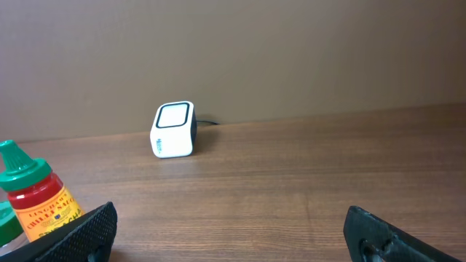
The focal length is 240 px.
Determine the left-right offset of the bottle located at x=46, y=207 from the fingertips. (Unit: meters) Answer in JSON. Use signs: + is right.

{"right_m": -0.185}

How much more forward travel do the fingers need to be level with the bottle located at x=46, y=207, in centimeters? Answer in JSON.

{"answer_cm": 10.8}

